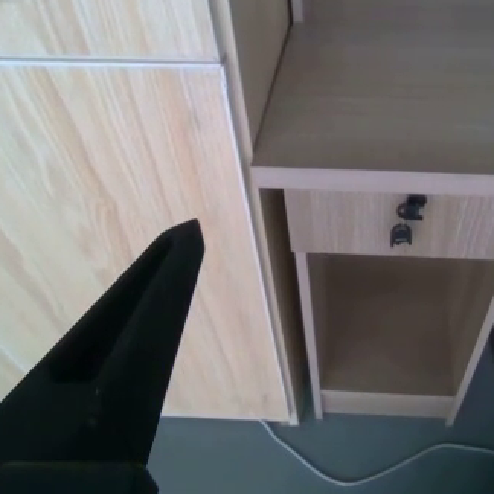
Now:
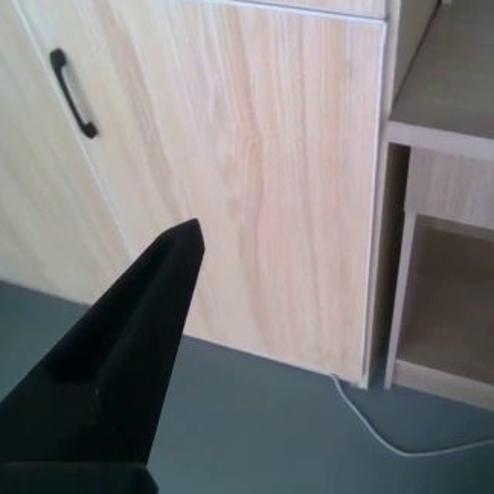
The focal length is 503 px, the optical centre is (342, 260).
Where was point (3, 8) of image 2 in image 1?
out of view
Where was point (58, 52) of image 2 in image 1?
out of view
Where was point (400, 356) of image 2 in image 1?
[324, 387]
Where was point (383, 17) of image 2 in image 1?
[218, 60]
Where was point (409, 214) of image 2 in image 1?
[298, 253]
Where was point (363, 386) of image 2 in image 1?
[294, 423]
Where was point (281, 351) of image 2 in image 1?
[198, 409]
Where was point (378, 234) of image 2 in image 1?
[271, 278]
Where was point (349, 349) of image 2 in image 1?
[270, 392]
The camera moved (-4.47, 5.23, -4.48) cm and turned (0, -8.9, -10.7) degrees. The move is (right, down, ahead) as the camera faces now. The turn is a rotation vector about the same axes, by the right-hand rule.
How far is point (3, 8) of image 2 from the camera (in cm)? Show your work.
In image 1: out of view, so can't triangulate
Depth by eye ≈ 58.3 cm
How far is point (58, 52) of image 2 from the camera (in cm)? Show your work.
In image 1: out of view, so can't triangulate
Depth by eye ≈ 59.8 cm
